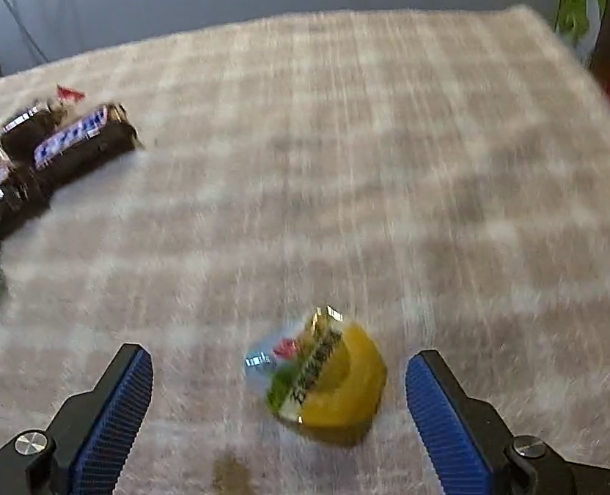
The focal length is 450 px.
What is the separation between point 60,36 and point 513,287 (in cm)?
87.4

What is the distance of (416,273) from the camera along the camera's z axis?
178 mm

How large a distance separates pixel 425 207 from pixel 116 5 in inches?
29.00

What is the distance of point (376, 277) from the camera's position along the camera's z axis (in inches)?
7.03

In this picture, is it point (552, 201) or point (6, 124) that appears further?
point (6, 124)

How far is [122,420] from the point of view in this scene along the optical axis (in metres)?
0.088

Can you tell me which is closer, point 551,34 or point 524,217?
point 524,217

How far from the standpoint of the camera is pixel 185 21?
0.713 metres

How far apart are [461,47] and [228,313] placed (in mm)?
248

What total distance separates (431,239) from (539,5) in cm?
77.0

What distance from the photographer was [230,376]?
0.519 ft

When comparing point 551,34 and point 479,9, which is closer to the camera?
point 551,34

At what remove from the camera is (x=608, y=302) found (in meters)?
0.160

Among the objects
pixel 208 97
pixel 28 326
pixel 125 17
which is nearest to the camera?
pixel 28 326

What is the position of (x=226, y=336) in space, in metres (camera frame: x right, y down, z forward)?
(-0.030, 0.034, 0.169)

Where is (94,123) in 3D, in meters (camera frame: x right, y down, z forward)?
(-0.121, -0.072, 0.235)

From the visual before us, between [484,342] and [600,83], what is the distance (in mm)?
771

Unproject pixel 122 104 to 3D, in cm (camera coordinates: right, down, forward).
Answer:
(-12.4, -9.8, 28.1)

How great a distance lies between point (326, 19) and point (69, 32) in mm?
635

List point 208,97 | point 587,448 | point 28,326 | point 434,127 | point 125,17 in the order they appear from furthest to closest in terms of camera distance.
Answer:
1. point 125,17
2. point 208,97
3. point 434,127
4. point 28,326
5. point 587,448

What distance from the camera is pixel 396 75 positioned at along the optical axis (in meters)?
0.269

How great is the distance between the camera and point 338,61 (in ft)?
0.935

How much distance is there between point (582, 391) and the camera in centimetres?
14.0
